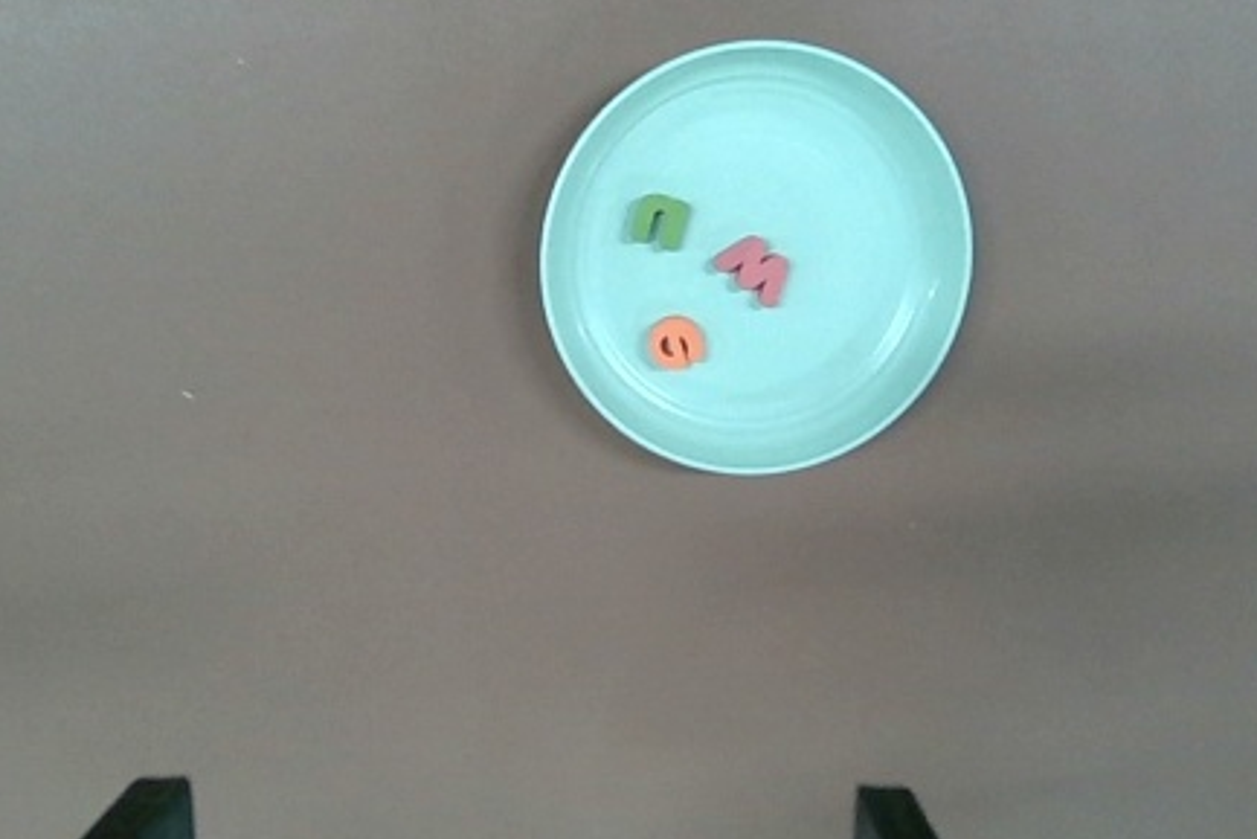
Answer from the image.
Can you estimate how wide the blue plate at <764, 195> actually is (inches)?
7.8
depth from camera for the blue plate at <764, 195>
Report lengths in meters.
0.525
